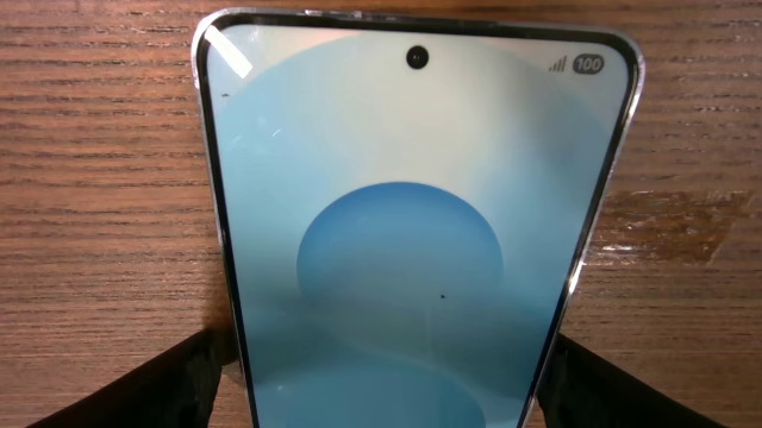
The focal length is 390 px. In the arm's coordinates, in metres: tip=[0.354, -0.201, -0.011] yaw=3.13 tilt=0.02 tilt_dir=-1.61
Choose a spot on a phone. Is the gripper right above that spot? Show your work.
Phone: at (413, 136)
Going straight down, the gripper lands at: (377, 351)
Offset right in the image ≈ 0.005 m
Offset up in the image ≈ 0.055 m
Image right, in the arm's axes = (cos(yaw), sin(yaw)) = (cos(3.13), sin(3.13)) = (-1.000, 0.012)
Image up, in the arm's axes = (-sin(yaw), cos(yaw)) = (-0.012, -1.000)
Move = offset right * image right + offset up * image up = 0.005 * (-1.000, 0.012) + 0.055 * (-0.012, -1.000) = (-0.006, -0.055) m
Target = tip + move = (0.354, -0.201) + (-0.006, -0.055) = (0.348, -0.256) m
Distance to move = sqrt((-0.006)^2 + (-0.055)^2) = 0.055 m
Lined up (within 0.02 m)? 0.055 >= 0.02, so no
